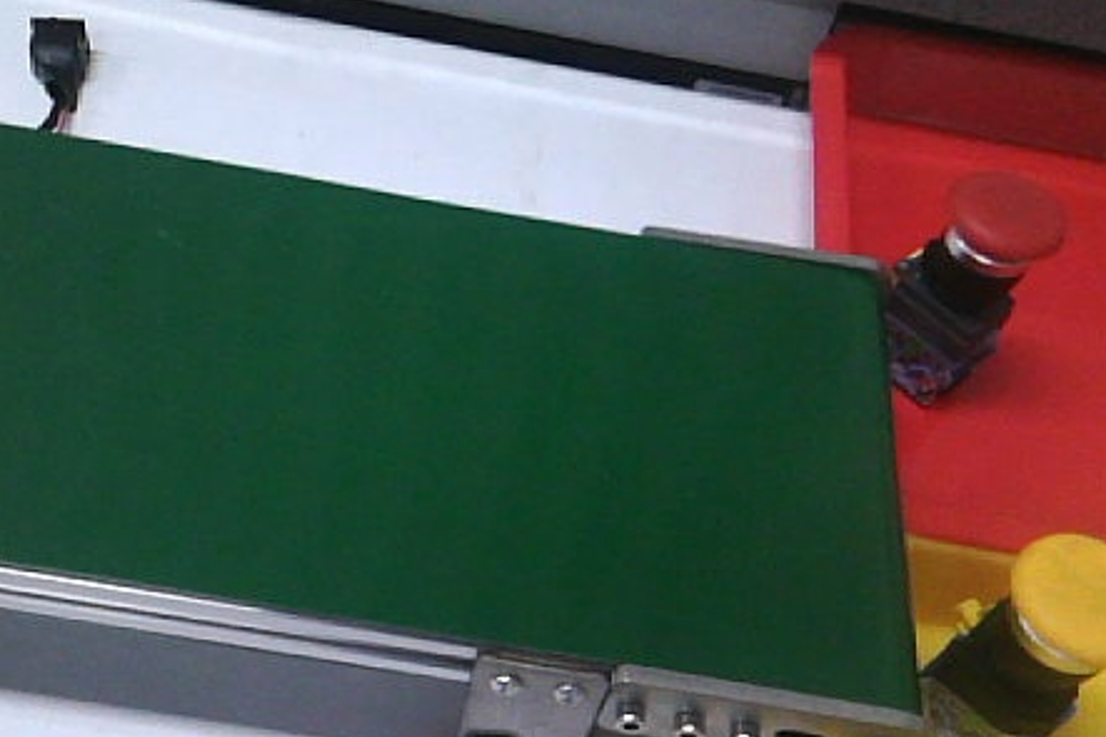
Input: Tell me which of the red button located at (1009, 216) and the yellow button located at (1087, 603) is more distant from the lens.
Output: The red button is farther.
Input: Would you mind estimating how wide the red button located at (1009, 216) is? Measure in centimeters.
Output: I'd estimate 3.5 centimeters.
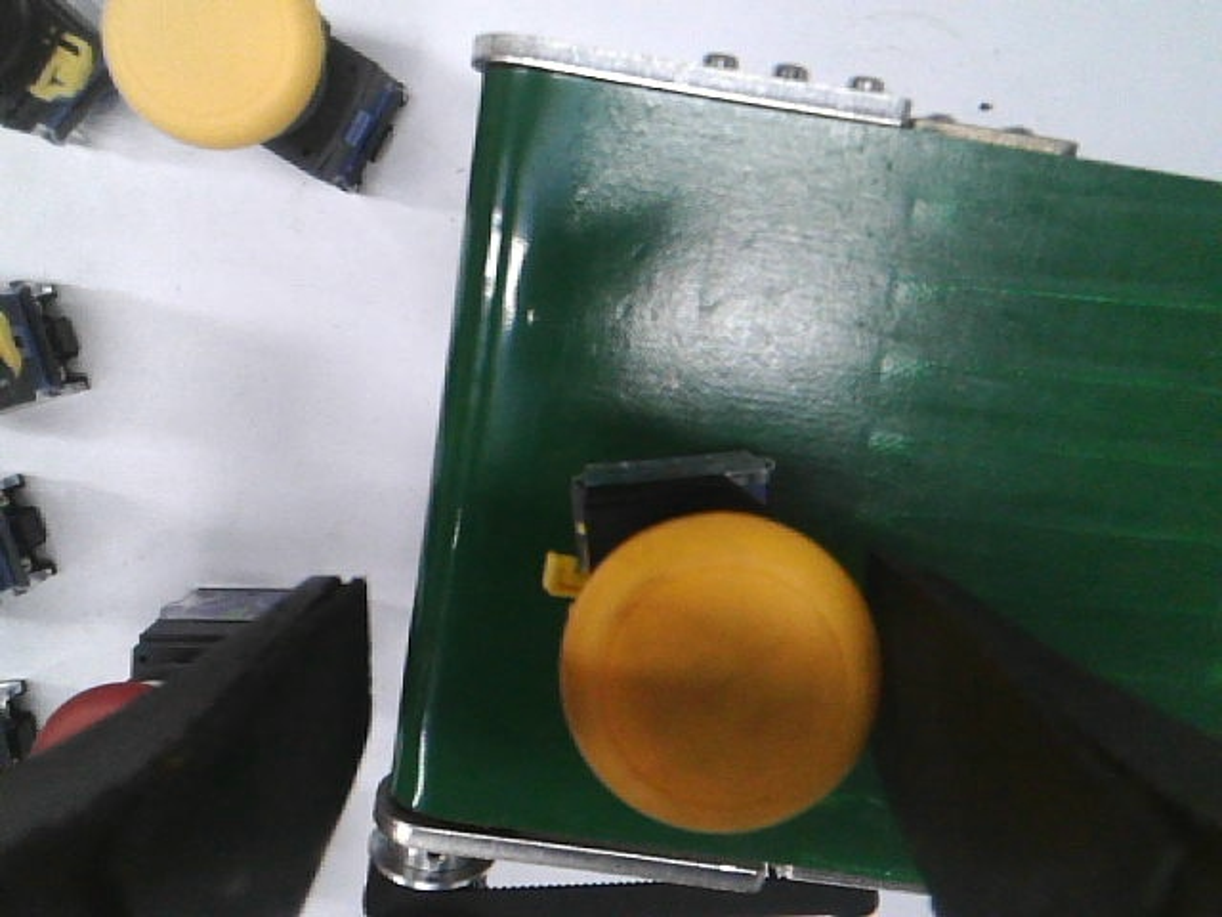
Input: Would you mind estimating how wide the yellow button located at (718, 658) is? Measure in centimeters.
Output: I'd estimate 3.9 centimeters.
